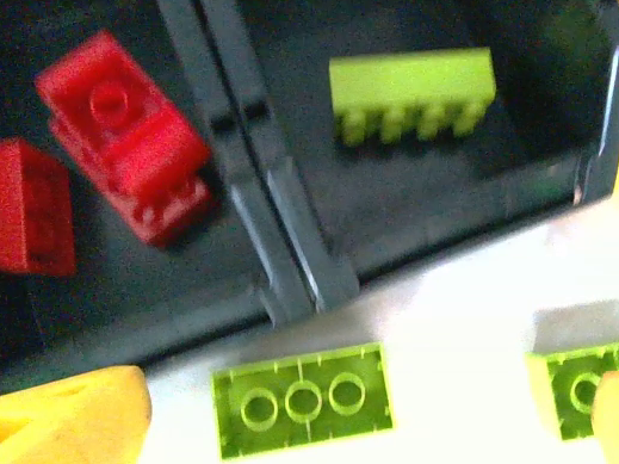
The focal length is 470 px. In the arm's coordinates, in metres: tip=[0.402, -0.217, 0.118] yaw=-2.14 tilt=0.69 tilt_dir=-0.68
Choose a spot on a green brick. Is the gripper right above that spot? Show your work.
Green brick: at (322, 396)
Going straight down, the gripper lands at: (350, 365)
Error right in the picture ≈ -0.010 m
Error up in the picture ≈ -0.011 m
Picture right, in the arm's axes = (cos(yaw), sin(yaw)) = (cos(-2.14), sin(-2.14)) = (-0.539, -0.842)
Picture up, in the arm's axes = (-sin(yaw), cos(yaw)) = (0.842, -0.539)
Move = error right × picture right + error up × picture up = -0.010 × (-0.539, -0.842) + (-0.011) × (0.842, -0.539) = (-0.004, 0.014) m
New position = tip + move = (0.402, -0.217) + (-0.004, 0.014) = (0.398, -0.203) m
Distance to move = √((-0.004)² + 0.014²) = 0.015 m
Lined up (within 0.02 m)? 0.015 < 0.02, so yes
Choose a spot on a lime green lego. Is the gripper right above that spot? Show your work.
Lime green lego: at (426, 92)
Going straight down, the gripper lands at: (350, 365)
Error right in the picture ≈ 0.027 m
Error up in the picture ≈ 0.102 m
Picture right, in the arm's axes = (cos(yaw), sin(yaw)) = (cos(-2.14), sin(-2.14)) = (-0.539, -0.842)
Picture up, in the arm's axes = (-sin(yaw), cos(yaw)) = (0.842, -0.539)
Move = error right × picture right + error up × picture up = 0.027 × (-0.539, -0.842) + 0.102 × (0.842, -0.539) = (0.071, -0.078) m
New position = tip + move = (0.402, -0.217) + (0.071, -0.078) = (0.473, -0.295) m
Distance to move = √(0.071² + (-0.078)²) = 0.105 m
Lined up (within 0.02 m)? 0.105 ≥ 0.02, so no
